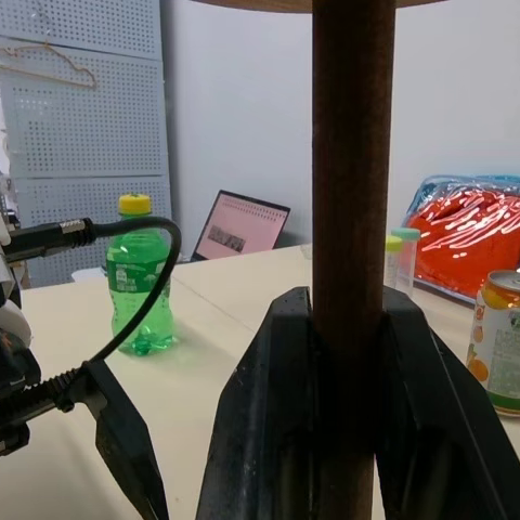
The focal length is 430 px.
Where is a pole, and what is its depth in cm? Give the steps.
Pixel: (352, 29)
Edges: (313, 259), (382, 259)
Span in pixels = 382 − 313 = 69 px
Real span ≈ 1.1 cm
Depth = focal length × real span / span in pixels = 430 × 1.1 / 69 = 6.9 cm
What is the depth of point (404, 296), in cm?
8.3
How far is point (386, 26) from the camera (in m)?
0.07
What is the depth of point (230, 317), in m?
0.55
